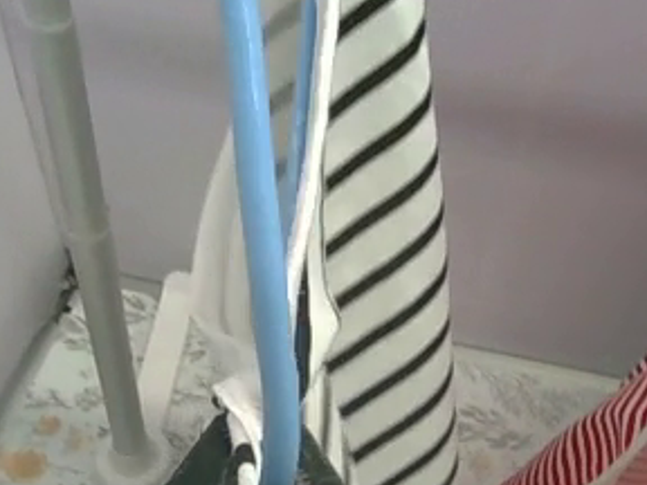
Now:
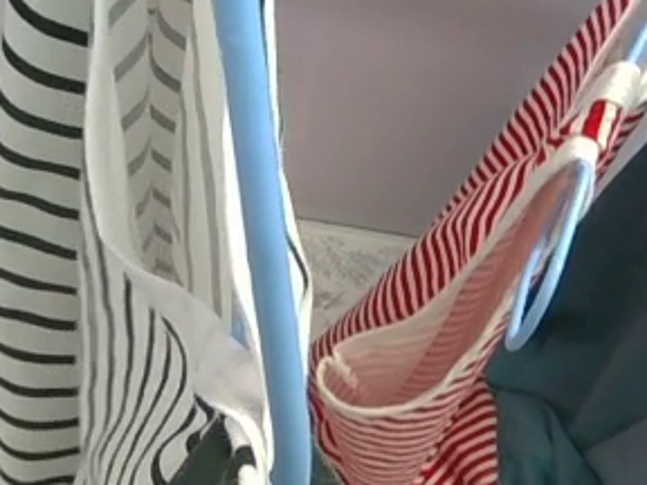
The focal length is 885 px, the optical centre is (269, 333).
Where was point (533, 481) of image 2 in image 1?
out of view
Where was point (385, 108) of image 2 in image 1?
[585, 249]
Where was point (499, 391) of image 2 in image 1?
out of view
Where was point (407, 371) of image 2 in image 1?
out of view
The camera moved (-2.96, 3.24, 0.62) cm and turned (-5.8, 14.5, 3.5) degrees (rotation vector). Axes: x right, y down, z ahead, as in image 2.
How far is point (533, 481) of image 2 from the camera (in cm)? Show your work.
In image 1: out of view, so can't triangulate
Estimated depth ≈ 61.4 cm
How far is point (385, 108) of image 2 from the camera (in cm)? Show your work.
In image 1: (585, 249)
Lens distortion: small
Corrected for the turn = (585, 249) rotated by (5.8, -14.5, -3.5) degrees = (344, 152)
Shift in y = 152 - 108 = 44 px
Pixels from centre = 152 - 333 = -181 px
Depth = (focal length · move down - pixels from centre · move ahead) / shift = (885 · 3.24 - (-181) · 0.62) / 44 = (2867.4 - (-112.22)) / 44 = 2979.62 / 44 = 67.7 cm
